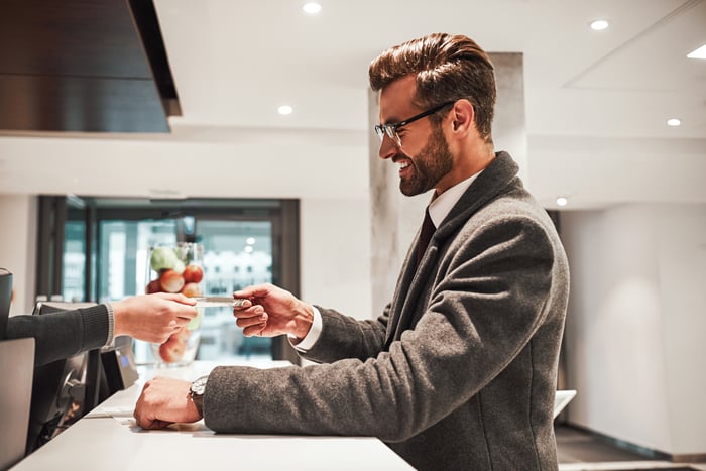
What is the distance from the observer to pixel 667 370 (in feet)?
20.5

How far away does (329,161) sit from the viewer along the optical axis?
203 inches

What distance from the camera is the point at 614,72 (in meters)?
3.45

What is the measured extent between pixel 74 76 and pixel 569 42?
2.30 metres

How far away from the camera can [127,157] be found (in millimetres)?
4941

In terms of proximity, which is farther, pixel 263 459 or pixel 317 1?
pixel 317 1

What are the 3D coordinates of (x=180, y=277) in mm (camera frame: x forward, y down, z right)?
(2188, 143, -583)

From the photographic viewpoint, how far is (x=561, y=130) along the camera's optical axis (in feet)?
15.5

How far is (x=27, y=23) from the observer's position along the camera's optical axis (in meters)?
2.35

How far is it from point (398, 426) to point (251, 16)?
89.1 inches

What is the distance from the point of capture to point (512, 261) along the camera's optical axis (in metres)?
0.96

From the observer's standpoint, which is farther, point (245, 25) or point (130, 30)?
point (245, 25)

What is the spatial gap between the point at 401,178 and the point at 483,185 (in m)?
0.24

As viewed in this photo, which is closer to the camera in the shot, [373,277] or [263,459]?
[263,459]

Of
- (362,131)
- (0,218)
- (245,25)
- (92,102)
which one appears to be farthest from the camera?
(0,218)

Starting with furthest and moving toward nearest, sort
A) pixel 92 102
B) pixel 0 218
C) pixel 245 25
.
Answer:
pixel 0 218 > pixel 92 102 > pixel 245 25

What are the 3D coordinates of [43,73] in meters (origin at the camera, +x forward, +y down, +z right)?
(2.91, -0.73, -1.39)

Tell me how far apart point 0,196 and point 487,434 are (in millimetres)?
6429

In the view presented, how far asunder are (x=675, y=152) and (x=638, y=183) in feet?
3.12

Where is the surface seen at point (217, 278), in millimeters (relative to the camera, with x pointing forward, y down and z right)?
(6758, 452, -1412)

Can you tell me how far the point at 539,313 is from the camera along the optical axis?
95cm

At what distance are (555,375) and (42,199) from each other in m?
6.41

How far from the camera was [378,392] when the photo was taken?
2.92ft
